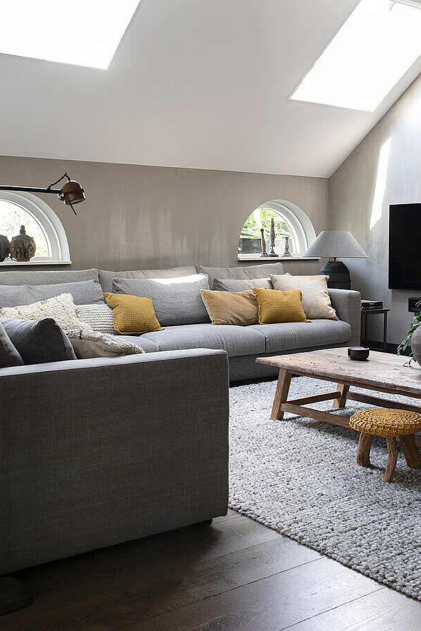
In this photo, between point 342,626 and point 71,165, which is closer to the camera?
point 342,626

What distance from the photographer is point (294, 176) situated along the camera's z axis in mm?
6478

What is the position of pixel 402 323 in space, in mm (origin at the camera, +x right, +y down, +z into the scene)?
(1879, 74, 6055)

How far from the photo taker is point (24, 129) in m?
4.68

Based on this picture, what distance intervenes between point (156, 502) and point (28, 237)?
3324 mm

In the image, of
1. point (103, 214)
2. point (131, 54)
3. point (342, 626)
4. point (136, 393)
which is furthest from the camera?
point (103, 214)

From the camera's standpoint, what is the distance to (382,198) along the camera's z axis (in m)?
6.17

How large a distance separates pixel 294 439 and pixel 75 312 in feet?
5.64

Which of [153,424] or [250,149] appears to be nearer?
[153,424]

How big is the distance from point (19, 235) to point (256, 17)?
2500 mm

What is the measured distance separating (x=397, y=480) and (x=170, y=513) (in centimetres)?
109

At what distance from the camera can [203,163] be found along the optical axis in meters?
5.77

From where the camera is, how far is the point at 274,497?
2529mm

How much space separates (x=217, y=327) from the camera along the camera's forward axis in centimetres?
475

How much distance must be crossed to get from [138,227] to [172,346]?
5.33 ft

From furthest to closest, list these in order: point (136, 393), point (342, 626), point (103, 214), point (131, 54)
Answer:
point (103, 214), point (131, 54), point (136, 393), point (342, 626)

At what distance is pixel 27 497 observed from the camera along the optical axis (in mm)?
1901

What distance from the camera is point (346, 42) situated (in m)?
5.52

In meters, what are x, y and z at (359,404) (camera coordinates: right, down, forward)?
(0.99, 0.59, 4.11)

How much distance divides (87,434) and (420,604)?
1096 mm

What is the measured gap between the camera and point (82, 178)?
5.18 meters

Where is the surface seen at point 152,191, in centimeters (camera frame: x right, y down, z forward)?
(-53, -113, 555)

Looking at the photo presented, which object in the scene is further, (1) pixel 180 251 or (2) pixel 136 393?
(1) pixel 180 251
